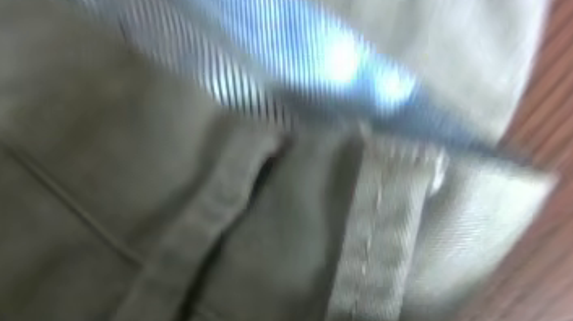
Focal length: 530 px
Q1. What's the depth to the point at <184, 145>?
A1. 4.2 inches

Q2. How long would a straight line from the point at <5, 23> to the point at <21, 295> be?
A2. 2.3 inches

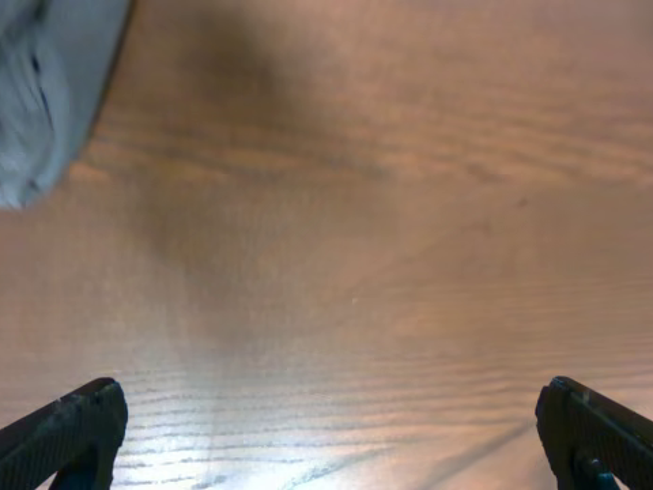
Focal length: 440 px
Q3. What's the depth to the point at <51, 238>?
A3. 10.0 inches

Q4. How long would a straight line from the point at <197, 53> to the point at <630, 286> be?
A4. 14.6 inches

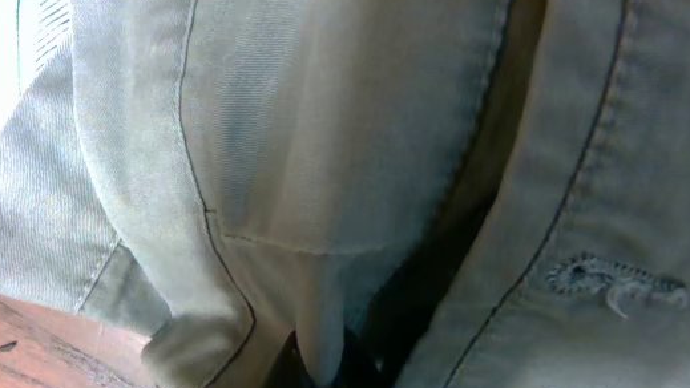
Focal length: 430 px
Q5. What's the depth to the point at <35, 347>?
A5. 5.1 inches

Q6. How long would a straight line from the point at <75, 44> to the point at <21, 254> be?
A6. 2.5 inches

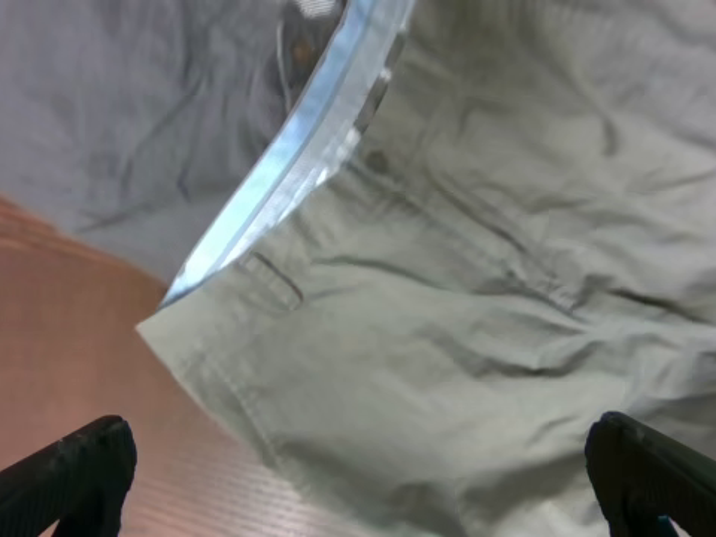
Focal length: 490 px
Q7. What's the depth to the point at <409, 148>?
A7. 14.3 inches

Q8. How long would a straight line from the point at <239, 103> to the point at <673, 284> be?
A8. 13.1 inches

